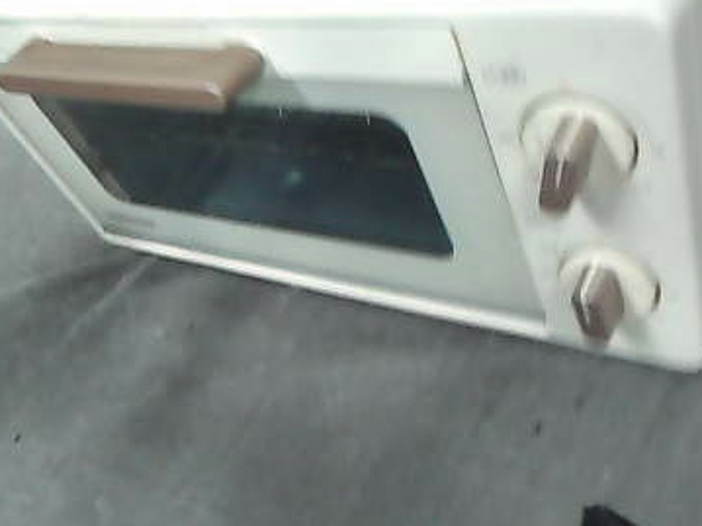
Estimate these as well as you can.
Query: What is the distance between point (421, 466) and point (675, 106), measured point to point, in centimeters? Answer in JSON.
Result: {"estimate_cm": 20.5}
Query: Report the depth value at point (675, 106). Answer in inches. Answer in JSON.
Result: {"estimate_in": 10.3}
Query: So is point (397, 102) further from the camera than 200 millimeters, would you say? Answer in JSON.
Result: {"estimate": true}
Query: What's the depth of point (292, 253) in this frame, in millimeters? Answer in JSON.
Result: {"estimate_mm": 462}
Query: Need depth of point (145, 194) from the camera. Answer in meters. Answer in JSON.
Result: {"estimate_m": 0.506}
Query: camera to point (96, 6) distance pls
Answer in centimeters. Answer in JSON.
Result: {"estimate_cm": 35.8}
